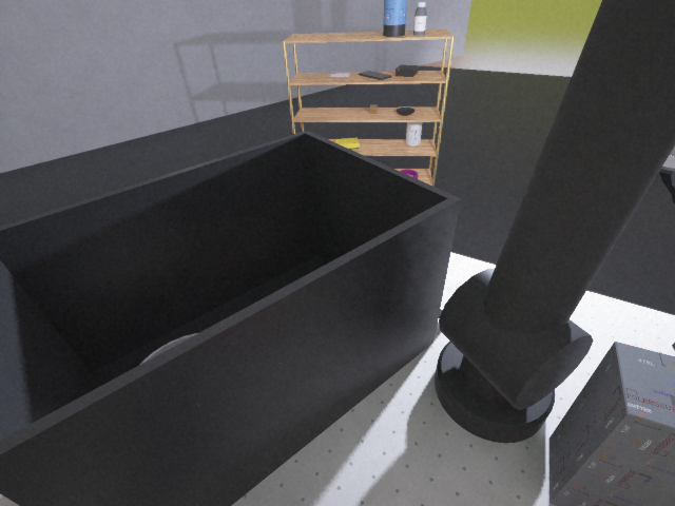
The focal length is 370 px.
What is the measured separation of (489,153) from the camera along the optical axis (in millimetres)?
2463

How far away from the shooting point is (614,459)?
27.1 centimetres

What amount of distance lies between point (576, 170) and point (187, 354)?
0.28 m

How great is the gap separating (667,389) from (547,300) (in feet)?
0.30

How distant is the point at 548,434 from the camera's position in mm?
390

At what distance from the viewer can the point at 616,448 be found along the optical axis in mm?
264

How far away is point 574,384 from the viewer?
435mm

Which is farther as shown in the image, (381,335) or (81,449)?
(381,335)

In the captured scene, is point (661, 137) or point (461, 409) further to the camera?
point (461, 409)

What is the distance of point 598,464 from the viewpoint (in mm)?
282

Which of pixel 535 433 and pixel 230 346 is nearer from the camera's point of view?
pixel 230 346

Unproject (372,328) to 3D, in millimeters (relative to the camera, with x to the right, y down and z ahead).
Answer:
(35, 75, 364)

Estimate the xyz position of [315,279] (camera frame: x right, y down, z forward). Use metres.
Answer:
(-0.016, 0.020, 0.272)

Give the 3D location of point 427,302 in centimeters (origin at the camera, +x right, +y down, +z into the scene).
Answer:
(10.2, 5.6, 41.6)

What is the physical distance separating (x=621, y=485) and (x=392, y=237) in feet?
0.86

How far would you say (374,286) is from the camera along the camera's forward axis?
0.33 meters

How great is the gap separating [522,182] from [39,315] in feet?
7.47

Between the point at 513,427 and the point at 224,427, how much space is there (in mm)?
278

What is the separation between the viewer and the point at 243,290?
571 millimetres

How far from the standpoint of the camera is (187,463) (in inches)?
10.95

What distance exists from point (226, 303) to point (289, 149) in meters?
0.25
